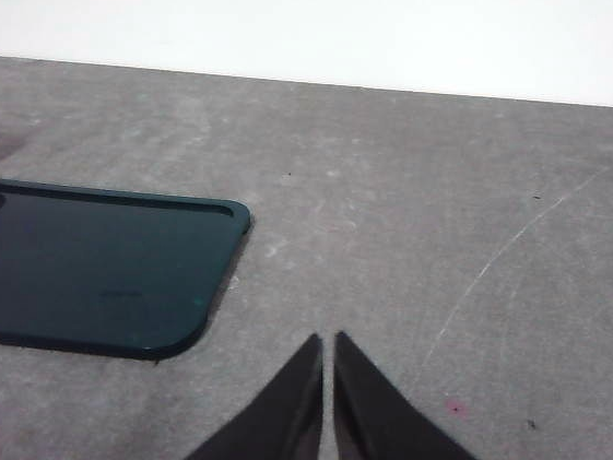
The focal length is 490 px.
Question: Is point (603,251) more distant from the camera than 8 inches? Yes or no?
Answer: yes

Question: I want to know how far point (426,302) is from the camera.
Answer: ~12.4 inches

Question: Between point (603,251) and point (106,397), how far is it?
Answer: ~13.8 inches

